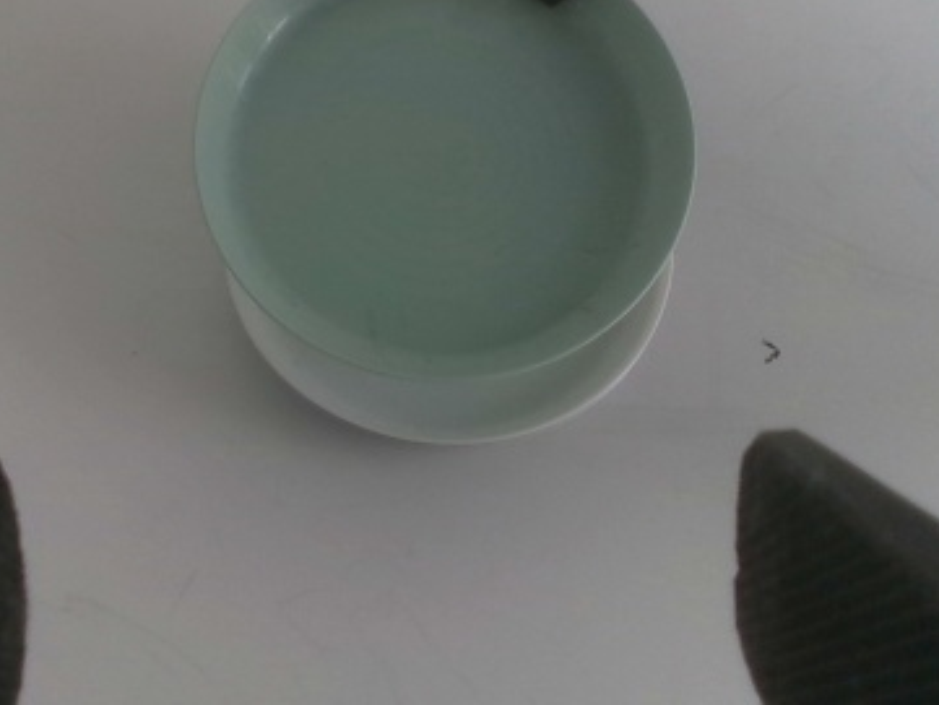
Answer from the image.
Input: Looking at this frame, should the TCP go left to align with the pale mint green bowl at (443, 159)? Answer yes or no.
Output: no
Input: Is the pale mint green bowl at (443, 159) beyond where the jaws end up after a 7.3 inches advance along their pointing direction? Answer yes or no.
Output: yes
